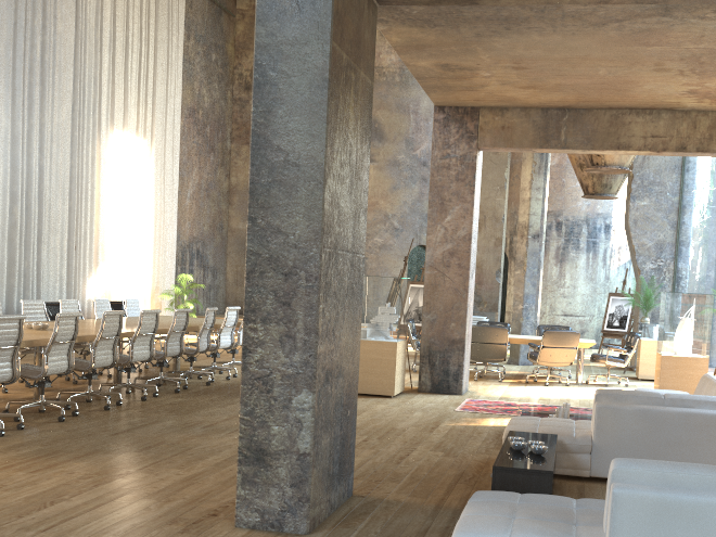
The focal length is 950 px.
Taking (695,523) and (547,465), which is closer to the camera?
(695,523)

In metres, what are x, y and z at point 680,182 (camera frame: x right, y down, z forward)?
(6.20, -1.63, 18.43)

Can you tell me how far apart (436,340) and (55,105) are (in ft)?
31.8

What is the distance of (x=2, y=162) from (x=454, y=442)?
11.2 m

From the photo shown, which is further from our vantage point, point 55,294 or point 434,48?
point 55,294

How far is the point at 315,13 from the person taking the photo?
539 centimetres

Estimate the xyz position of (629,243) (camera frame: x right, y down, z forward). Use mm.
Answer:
(5503, -498, 19335)

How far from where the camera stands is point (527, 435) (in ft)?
23.2

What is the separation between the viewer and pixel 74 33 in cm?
1914

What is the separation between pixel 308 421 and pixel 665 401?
3.27 metres

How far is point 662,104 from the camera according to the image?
12.0m

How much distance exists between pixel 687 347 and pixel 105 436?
77.4ft

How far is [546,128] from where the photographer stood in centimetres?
1267

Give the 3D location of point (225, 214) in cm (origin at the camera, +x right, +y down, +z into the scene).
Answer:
(-382, -153, 2784)

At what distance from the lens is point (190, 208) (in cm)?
2536

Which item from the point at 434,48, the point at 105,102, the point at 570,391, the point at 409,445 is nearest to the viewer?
the point at 409,445

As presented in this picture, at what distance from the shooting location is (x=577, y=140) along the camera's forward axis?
41.3 ft

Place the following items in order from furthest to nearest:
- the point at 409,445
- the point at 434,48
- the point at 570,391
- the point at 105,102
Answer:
the point at 105,102 → the point at 570,391 → the point at 434,48 → the point at 409,445

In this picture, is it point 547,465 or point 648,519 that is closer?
point 648,519

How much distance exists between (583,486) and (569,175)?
1953 cm

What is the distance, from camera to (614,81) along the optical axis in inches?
431

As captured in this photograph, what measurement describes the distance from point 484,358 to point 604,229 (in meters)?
11.9

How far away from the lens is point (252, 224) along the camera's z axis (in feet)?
17.8
